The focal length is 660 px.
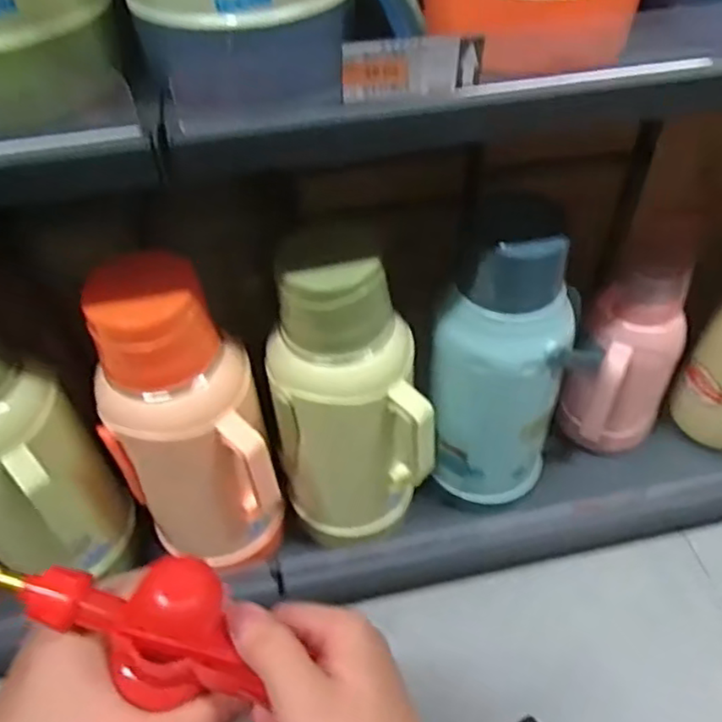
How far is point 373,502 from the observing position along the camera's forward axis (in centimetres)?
73.0

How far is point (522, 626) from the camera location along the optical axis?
2.800 ft

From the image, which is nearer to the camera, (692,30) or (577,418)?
(692,30)

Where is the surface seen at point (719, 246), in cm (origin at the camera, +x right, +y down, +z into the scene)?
(46.2, -14.8, 84.6)

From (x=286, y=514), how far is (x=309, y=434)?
174 millimetres

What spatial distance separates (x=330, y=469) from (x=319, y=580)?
19.0cm

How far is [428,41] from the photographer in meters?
0.421

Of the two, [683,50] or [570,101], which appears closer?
[683,50]

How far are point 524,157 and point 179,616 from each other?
630mm

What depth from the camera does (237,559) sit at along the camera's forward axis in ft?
2.398

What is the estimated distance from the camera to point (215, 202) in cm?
66.3

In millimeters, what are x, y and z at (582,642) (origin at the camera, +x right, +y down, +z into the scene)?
(283, 360, 841)

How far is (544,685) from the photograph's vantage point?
796mm

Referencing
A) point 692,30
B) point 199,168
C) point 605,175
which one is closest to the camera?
point 692,30

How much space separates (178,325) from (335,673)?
34.4cm

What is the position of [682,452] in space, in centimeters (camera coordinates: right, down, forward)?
(43.0, 12.3, 87.8)

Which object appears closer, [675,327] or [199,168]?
[199,168]

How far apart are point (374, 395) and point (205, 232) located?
0.254 meters

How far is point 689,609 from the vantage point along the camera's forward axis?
2.867ft

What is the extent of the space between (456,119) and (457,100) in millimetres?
203

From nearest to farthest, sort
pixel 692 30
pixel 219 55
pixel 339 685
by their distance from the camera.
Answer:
pixel 339 685 < pixel 219 55 < pixel 692 30

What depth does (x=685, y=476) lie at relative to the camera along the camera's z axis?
33.73 inches

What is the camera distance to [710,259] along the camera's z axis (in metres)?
0.857
